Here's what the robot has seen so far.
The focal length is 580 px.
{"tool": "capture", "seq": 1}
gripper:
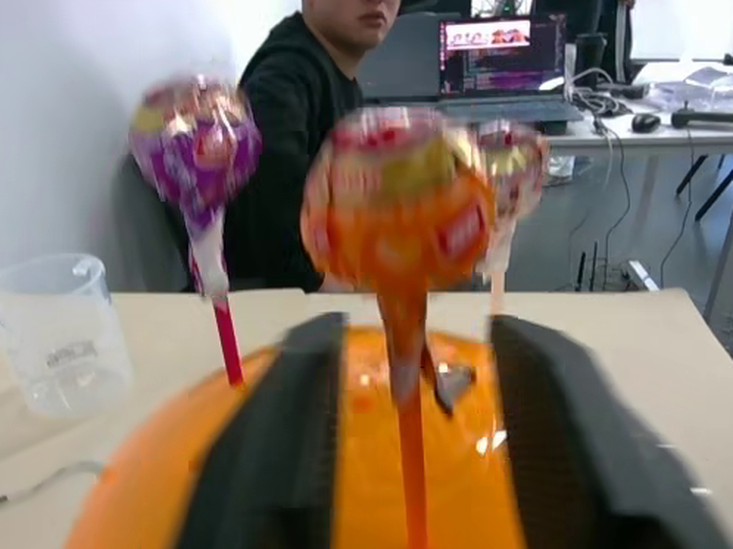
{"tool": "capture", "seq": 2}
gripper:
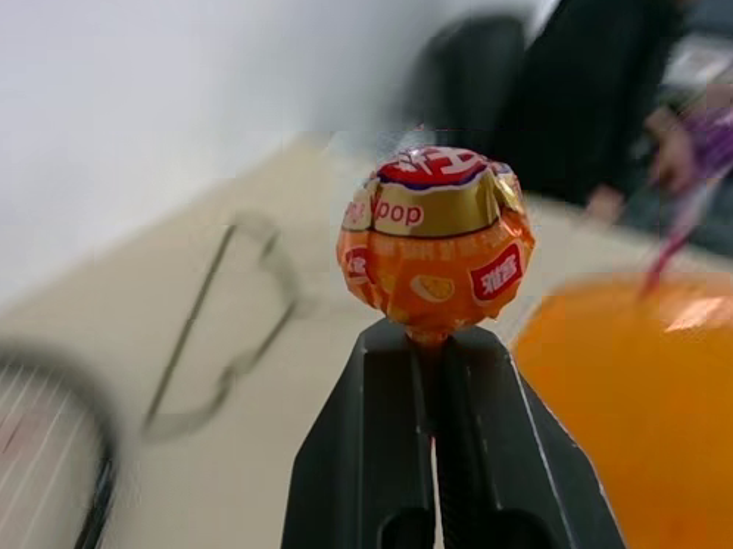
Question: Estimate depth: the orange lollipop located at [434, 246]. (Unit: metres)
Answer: 0.075

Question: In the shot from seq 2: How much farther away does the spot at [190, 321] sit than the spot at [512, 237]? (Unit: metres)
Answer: 0.411

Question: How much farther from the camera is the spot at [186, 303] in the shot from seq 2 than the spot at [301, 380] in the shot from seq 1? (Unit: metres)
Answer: 0.426

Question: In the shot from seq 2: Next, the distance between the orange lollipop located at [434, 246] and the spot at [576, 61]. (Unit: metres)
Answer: 0.970

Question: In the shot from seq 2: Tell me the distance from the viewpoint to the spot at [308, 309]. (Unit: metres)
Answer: 0.509

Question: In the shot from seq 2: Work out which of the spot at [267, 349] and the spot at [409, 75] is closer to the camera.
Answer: spot at [267, 349]

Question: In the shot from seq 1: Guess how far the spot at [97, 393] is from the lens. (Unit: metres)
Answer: 0.480

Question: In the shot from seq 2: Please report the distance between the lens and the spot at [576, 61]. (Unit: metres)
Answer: 0.925

